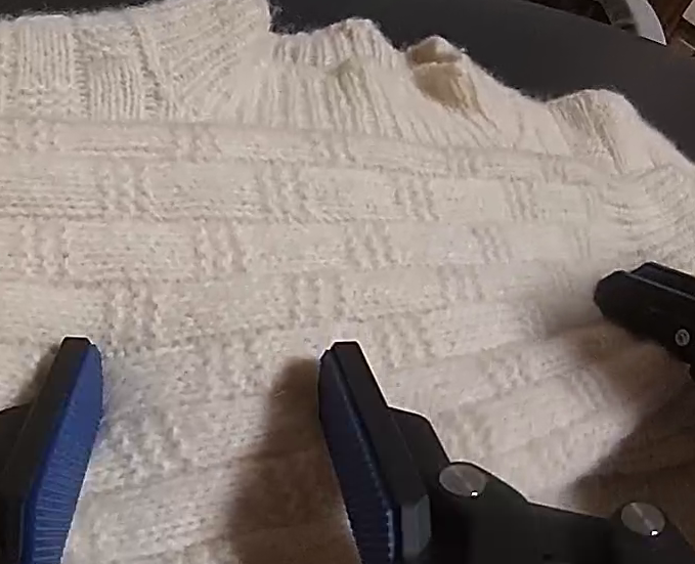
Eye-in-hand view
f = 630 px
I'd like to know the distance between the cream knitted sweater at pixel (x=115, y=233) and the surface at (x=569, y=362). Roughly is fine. 12 centimeters.
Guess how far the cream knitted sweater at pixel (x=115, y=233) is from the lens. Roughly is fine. 14 centimeters.
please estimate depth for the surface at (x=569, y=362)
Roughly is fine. 17 centimeters.
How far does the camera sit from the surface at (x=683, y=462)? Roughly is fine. 17 centimeters.
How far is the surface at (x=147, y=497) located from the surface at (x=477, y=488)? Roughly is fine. 6 centimeters.
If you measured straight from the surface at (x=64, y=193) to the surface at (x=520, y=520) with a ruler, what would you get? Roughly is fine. 12 centimeters.
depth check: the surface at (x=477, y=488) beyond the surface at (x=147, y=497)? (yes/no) No.
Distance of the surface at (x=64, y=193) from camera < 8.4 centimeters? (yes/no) No.
